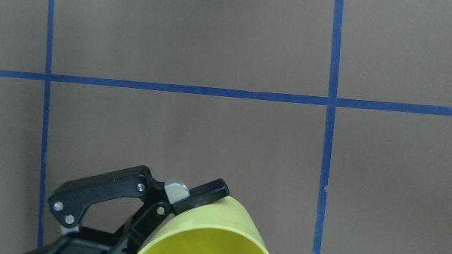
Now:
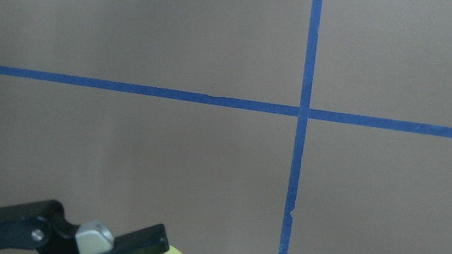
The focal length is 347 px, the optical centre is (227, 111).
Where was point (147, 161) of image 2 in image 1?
[198, 150]
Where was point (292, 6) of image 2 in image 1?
[317, 9]
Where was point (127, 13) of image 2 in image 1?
[173, 25]
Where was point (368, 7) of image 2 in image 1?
[385, 5]
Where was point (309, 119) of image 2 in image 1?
[337, 107]
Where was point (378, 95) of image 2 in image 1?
[398, 83]
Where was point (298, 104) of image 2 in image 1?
[326, 95]
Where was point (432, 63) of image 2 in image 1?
[446, 52]
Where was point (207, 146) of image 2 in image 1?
[248, 134]
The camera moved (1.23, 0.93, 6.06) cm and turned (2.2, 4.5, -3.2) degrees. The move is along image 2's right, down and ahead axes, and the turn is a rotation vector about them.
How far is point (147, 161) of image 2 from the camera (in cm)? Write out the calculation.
In image 1: (198, 150)
Lens distortion: small
With the camera's turn undone = (198, 150) rotated by (-2.2, -4.5, 3.2) degrees = (168, 162)
Shift in x = 168 - 147 = 21 px
Pixels from centre = 168 - 227 = -59 px
Depth = (focal length · move right - pixels from centre · move ahead) / shift = (347 · 1.23 - (-59) · 6.06) / 21 = (426.81 - (-357.54)) / 21 = 784.35 / 21 = 37.4 cm
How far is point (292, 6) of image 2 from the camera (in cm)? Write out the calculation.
In image 1: (317, 9)
Lens distortion: small
With the camera's turn undone = (317, 9) rotated by (-2.2, -4.5, 3.2) degrees = (293, 29)
Shift in y = 29 - 6 = 23 px
Pixels from centre = 29 - 111 = -82 px
Depth = (focal length · move down - pixels from centre · move ahead) / shift = (347 · 0.93 - (-82) · 6.06) / 23 = (322.71 - (-496.92)) / 23 = 819.63 / 23 = 35.6 cm
